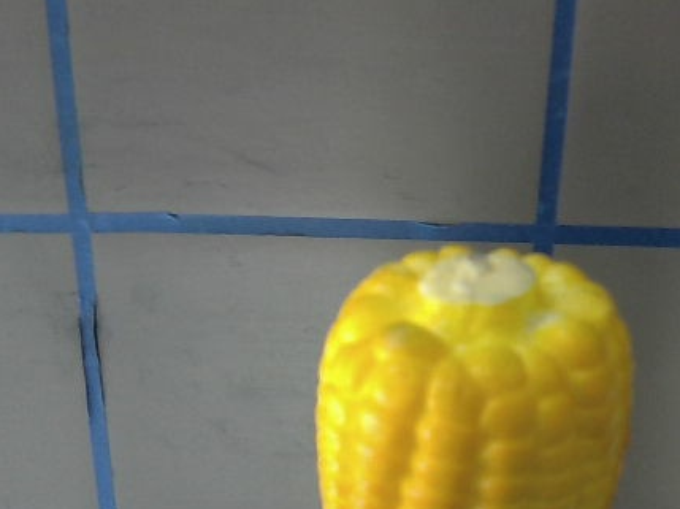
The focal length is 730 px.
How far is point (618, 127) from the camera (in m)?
0.349
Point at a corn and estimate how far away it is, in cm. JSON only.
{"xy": [473, 403], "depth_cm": 9.8}
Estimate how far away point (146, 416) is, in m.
0.411
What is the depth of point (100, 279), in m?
0.389
